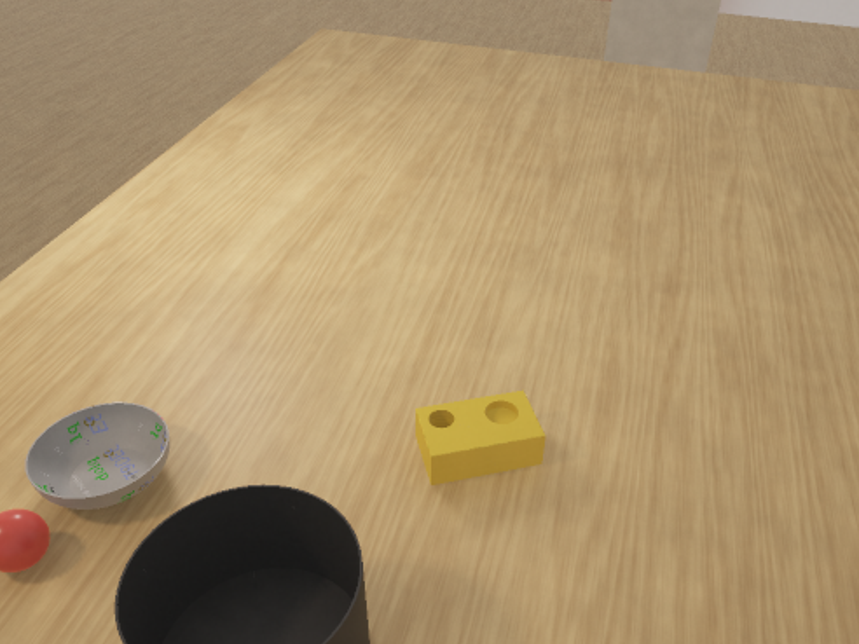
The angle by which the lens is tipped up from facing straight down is 53 degrees.
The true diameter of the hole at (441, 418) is 20 mm.
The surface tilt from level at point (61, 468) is 36 degrees.
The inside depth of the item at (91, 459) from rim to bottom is 28 mm.
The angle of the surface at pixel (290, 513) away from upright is 0 degrees.
